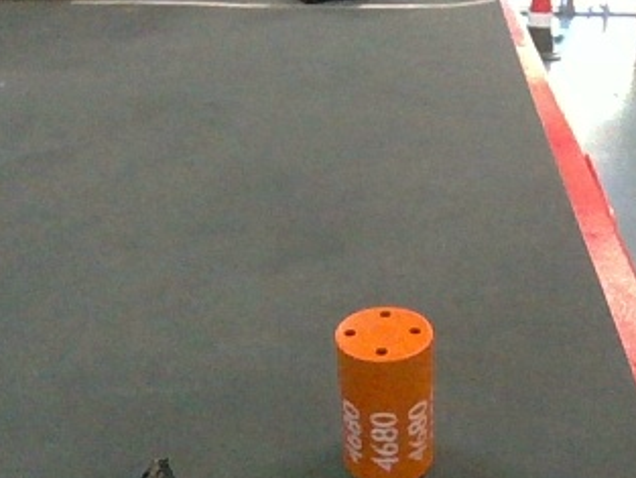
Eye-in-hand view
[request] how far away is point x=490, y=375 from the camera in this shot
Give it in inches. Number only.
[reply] 18.1
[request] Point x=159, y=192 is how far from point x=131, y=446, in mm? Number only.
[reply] 355
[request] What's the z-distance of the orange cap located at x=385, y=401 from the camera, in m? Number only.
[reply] 0.356
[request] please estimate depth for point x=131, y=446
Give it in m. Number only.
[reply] 0.427
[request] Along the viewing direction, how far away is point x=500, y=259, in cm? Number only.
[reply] 59.5
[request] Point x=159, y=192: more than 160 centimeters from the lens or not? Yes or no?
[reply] No
